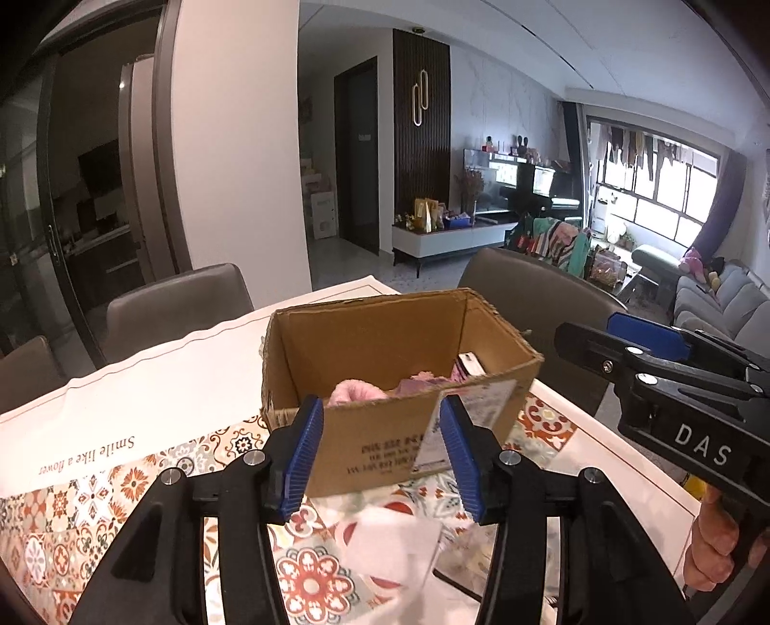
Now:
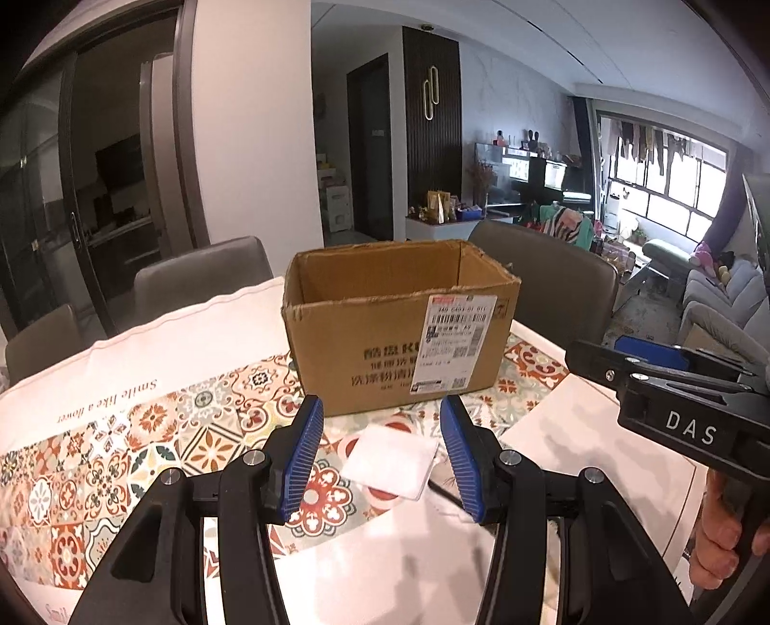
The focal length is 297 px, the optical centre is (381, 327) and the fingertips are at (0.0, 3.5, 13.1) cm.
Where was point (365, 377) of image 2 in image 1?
[362, 467]
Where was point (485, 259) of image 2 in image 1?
[499, 321]
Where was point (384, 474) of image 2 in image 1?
[386, 560]
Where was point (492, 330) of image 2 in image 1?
[506, 409]
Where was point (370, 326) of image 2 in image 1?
[369, 426]
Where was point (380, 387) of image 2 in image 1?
[379, 472]
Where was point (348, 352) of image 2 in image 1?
[343, 450]
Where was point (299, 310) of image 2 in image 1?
[282, 415]
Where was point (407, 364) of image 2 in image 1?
[409, 452]
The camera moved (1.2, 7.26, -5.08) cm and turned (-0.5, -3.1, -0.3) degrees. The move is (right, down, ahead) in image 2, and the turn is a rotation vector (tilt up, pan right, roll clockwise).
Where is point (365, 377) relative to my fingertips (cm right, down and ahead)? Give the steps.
Match in image 1: (362, 467)
Lens distortion: too large to triangulate
Estimated depth ~ 29.7 cm
Right of the camera = (x - centre x) * depth / focal length = (365 - 381) * 29.7 / 297 = -1.6 cm
Down from the camera = (y - centre y) * depth / focal length = (377 - 327) * 29.7 / 297 = 5.0 cm
From the fingertips = (right, down, depth) - fingertips = (-1.6, 5.0, 29.7) - (0.0, 3.5, 13.1) = (-1.6, 1.5, 16.6) cm
If I closed now, would that point be between the fingertips? no
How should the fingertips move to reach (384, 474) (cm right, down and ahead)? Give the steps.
Match in image 1: (386, 560)
Lens distortion: too large to triangulate
Estimated depth ~ 26.1 cm
Right of the camera ~ 0.3 cm
Down from the camera ~ 14.1 cm
From the fingertips = (right, down, depth) - fingertips = (0.3, 14.1, 26.1) - (0.0, 3.5, 13.1) = (0.3, 10.6, 13.0) cm
If I closed now, would that point be between the fingertips? no
